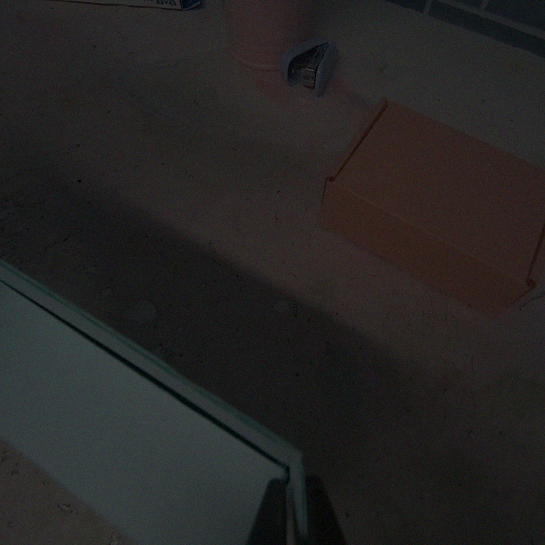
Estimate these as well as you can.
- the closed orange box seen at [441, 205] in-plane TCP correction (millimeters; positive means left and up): [-109, 37]
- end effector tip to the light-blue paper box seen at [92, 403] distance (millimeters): 71
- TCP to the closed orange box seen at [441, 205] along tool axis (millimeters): 177
